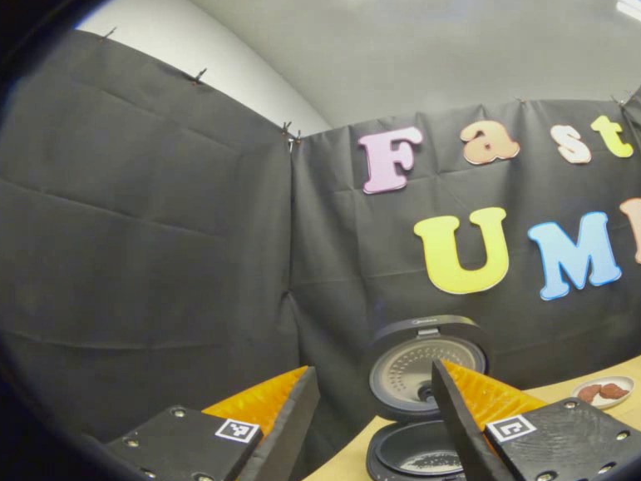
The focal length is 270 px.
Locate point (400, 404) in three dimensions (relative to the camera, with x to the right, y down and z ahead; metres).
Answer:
(0.133, 0.361, 0.403)

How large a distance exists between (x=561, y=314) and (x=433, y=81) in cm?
281.6

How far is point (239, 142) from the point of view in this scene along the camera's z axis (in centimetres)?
109.2

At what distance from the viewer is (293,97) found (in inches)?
99.48

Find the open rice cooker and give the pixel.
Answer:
(421, 462)

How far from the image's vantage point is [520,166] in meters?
0.830

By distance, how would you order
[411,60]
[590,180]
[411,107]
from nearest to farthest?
[590,180]
[411,60]
[411,107]

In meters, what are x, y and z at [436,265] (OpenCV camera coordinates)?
(0.415, 0.107, 0.885)

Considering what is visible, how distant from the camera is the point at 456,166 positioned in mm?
968

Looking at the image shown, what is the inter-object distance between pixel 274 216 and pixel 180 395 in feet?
2.986

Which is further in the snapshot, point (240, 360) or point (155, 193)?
point (240, 360)

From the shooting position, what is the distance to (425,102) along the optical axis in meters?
2.626

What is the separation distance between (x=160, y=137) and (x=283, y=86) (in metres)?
2.157

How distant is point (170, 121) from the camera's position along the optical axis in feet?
2.506

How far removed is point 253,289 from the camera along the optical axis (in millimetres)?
990

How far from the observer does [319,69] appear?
2264 millimetres

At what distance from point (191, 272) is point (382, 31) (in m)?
2.568

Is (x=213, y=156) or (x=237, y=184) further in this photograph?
(x=237, y=184)
